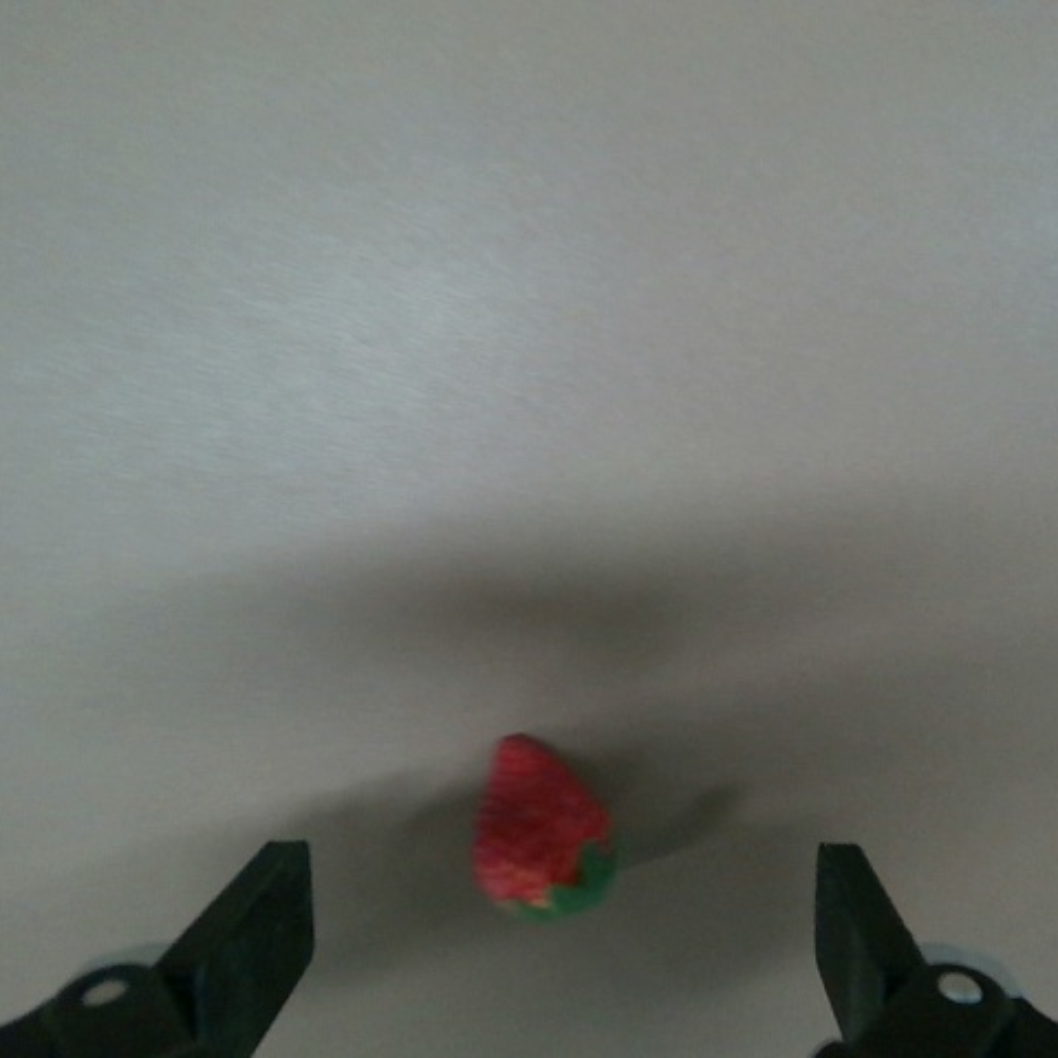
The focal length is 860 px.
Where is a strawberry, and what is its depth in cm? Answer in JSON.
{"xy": [547, 860], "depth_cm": 17.5}
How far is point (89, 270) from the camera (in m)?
0.174
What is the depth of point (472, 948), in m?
0.198
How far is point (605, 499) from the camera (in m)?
0.195
